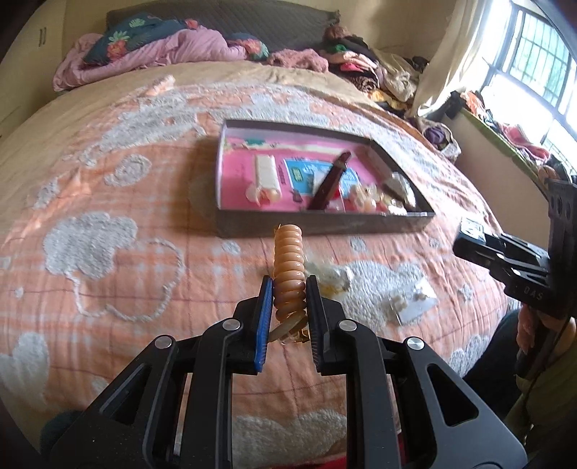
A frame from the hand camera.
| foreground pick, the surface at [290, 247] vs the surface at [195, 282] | surface at [290, 247] |
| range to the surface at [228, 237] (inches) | 8.7 |
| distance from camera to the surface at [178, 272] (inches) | 7.2 |
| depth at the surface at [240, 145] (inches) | 13.7 |
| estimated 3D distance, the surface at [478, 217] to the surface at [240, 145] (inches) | 22.1 |
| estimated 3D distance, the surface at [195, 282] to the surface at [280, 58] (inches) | 56.6 |
